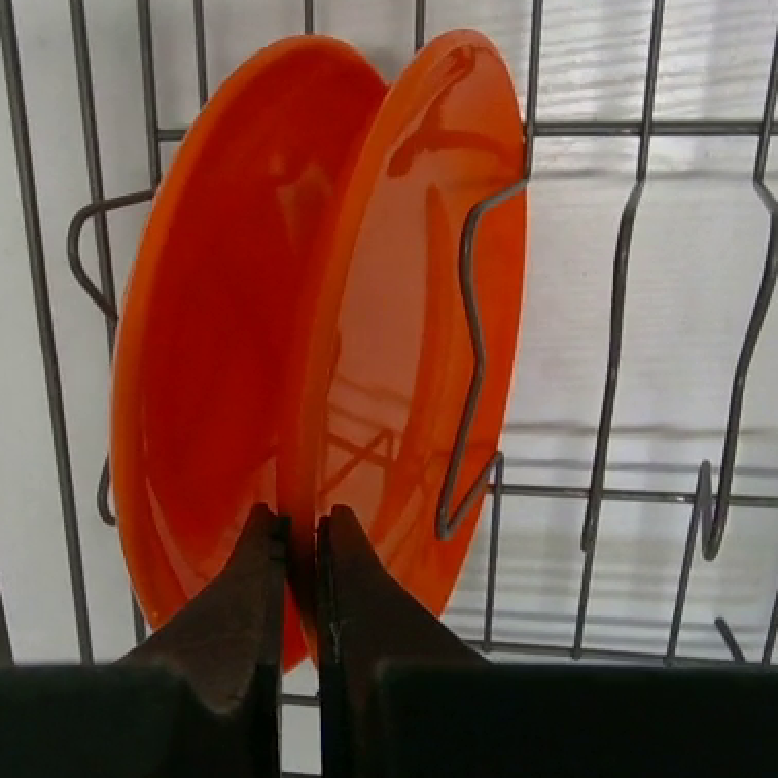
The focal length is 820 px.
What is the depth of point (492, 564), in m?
0.279
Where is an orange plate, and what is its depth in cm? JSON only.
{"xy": [243, 202], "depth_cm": 16.2}
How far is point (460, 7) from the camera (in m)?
0.223
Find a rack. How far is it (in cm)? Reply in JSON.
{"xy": [715, 497], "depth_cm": 26.0}
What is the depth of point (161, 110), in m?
0.247
